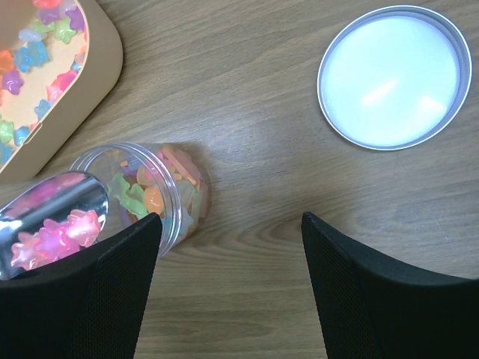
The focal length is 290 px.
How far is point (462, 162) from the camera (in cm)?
18.0
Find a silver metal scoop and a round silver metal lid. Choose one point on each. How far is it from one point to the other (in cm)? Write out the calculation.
Silver metal scoop: pixel (65, 192), depth ≈ 15.7 cm
Round silver metal lid: pixel (394, 76), depth ≈ 18.4 cm
Gap in the image plane ≈ 20.5 cm
Depth gap = 18.4 − 15.7 = 2.7 cm
Distance = √(gap in the image plane² + depth gap²) = √(20.5² + 2.7²) = 20.7 cm
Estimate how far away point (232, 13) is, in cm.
21.1
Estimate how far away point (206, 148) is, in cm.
22.8
